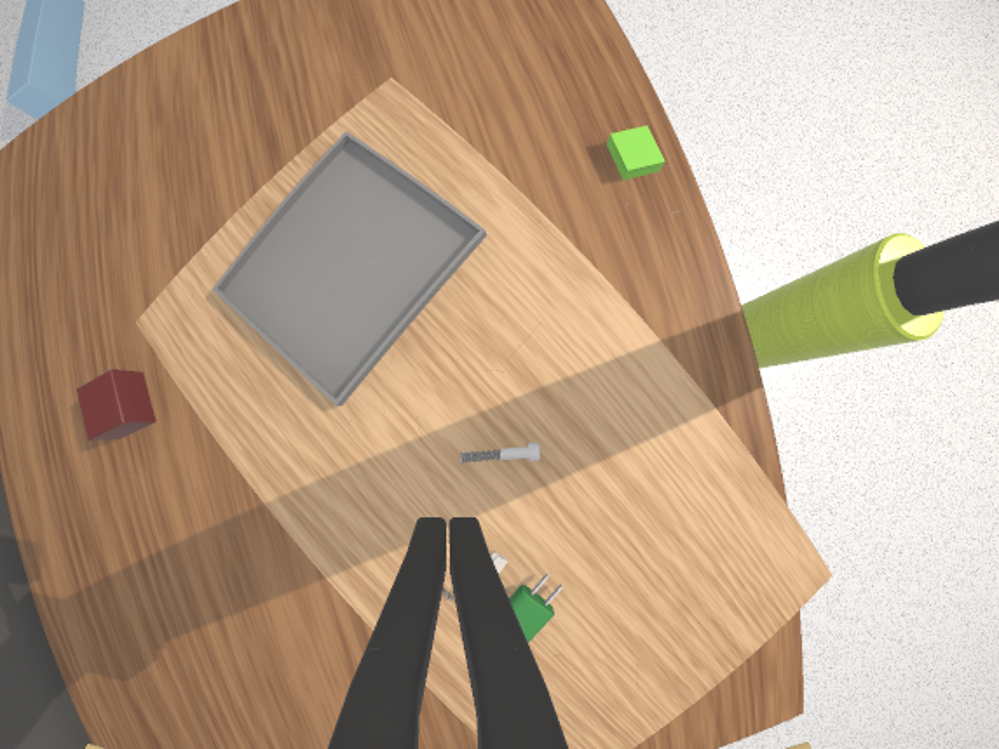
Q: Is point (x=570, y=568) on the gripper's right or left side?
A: Right
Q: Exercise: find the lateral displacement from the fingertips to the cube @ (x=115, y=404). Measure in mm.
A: 251 millimetres to the left
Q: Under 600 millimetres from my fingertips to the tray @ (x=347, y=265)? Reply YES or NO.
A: YES
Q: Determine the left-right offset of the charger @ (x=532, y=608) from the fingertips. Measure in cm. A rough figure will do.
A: 6 centimetres to the right
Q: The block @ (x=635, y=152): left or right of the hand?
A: Right
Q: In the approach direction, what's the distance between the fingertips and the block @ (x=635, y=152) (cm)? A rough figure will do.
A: About 24 centimetres
